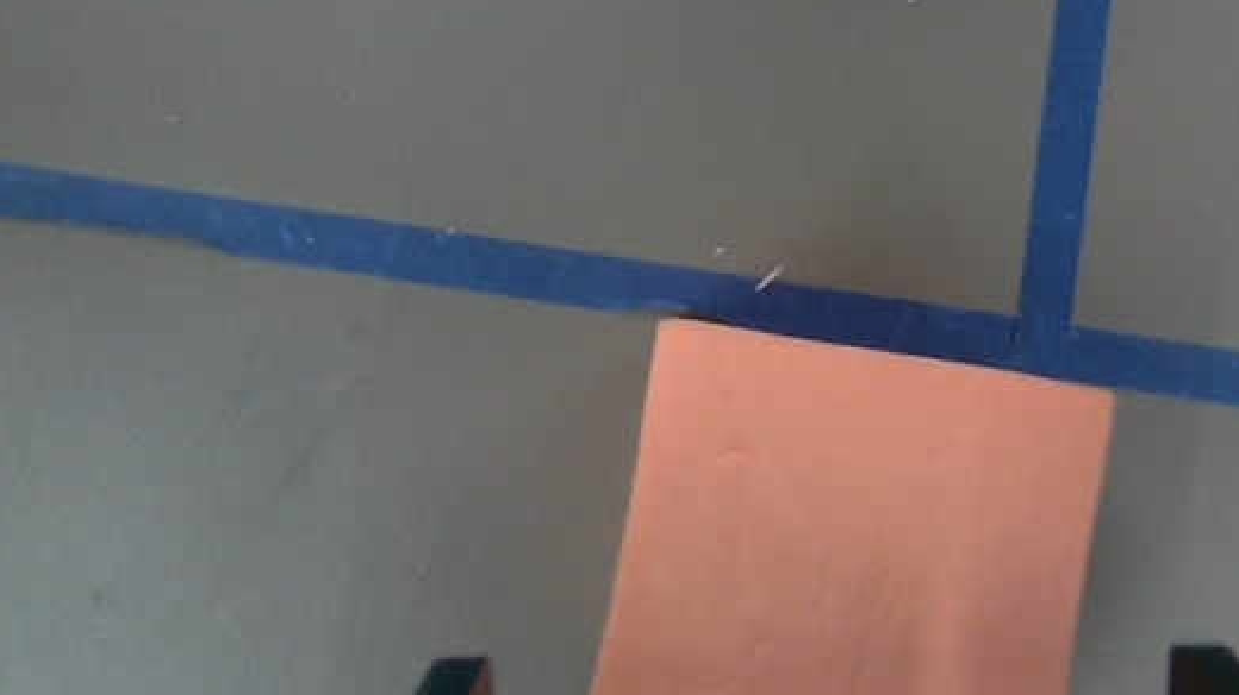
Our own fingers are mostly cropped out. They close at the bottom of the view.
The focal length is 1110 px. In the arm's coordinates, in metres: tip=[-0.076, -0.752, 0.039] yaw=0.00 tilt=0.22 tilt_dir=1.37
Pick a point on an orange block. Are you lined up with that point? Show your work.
Orange block: pixel (839, 639)
Going straight down, the gripper lands at: (823, 678)
Offset right in the picture ~ 0.000 m
Offset up in the picture ~ 0.011 m
Picture right, in the arm's axes = (cos(yaw), sin(yaw)) = (cos(0.00), sin(0.00)) = (1.000, 0.000)
Picture up, in the arm's axes = (-sin(yaw), cos(yaw)) = (0.000, 1.000)
Move = offset right * picture right + offset up * picture up = 0.000 * (1.000, 0.000) + 0.011 * (0.000, 1.000) = (0.000, 0.011) m
Goal = tip + move = (-0.076, -0.752) + (0.000, 0.011) = (-0.076, -0.741) m
Distance to move = sqrt(0.000**2 + 0.011**2) = 0.011 m
Lined up (within 0.02 m)? 0.011 < 0.02, so yes
